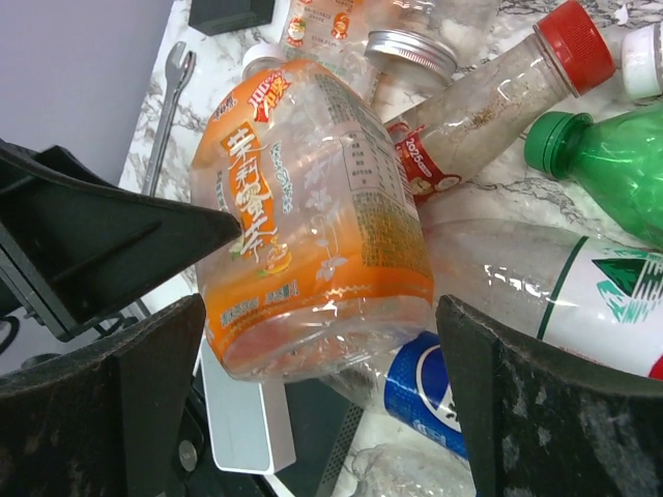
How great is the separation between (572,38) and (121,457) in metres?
0.229

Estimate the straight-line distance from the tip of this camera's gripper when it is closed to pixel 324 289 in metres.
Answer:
0.006

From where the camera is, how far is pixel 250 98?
201mm

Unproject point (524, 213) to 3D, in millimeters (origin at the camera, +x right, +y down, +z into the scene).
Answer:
(106, -21, 226)

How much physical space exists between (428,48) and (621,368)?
0.570 feet

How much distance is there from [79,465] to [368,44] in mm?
232

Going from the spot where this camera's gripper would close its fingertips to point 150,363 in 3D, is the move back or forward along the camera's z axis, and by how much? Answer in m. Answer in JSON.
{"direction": "back", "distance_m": 0.044}

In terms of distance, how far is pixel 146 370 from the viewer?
10.3cm

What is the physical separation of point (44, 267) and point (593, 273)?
0.705 ft

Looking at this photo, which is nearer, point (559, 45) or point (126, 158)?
point (559, 45)

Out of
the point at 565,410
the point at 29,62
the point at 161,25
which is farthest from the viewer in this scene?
the point at 161,25

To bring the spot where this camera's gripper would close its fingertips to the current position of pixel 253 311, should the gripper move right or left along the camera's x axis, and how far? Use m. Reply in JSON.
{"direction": "left", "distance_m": 0.027}

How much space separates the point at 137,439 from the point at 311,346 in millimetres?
80

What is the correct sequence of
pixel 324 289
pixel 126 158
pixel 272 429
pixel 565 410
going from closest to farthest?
pixel 565 410 → pixel 324 289 → pixel 272 429 → pixel 126 158

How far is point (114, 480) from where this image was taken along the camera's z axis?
8.8 cm

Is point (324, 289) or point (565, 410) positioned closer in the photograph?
point (565, 410)

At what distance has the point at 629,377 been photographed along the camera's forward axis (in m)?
0.072

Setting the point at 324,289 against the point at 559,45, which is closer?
the point at 324,289

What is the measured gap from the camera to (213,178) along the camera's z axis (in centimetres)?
21.4

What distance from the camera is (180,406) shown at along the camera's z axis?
124 millimetres

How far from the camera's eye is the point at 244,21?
36.9 centimetres

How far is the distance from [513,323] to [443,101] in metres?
0.119

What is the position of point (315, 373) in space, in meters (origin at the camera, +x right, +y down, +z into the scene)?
(-0.009, 0.059, 0.197)

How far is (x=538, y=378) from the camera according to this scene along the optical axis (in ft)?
0.241

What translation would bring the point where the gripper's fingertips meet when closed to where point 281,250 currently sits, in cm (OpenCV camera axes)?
(-1.6, -2.0, 2.1)

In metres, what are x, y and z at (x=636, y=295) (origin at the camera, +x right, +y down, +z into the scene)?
(0.110, 0.016, 0.146)

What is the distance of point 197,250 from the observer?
187mm
